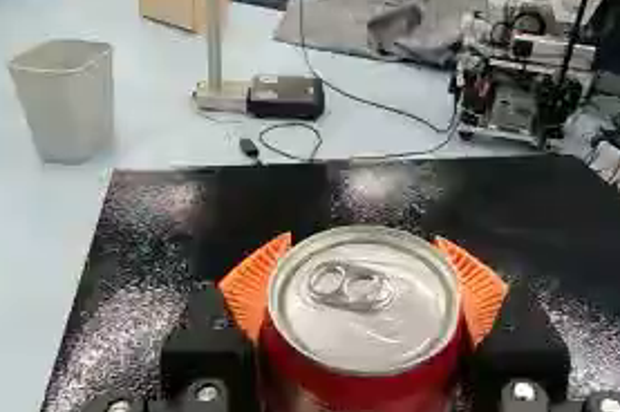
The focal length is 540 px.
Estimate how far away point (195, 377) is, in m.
0.137
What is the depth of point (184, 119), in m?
2.386
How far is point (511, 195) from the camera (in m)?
0.497
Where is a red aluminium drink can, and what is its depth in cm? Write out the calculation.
Pixel: (361, 330)
Edges: (269, 389), (451, 396)
Size in pixels = sqrt((451 - 269)**2 + (396 - 389)**2) = 182 px
Actual size ~ 4.9 cm
Distance from the camera = focal length * actual size / size in pixels = 540 * 4.9 / 182 = 14.5 cm
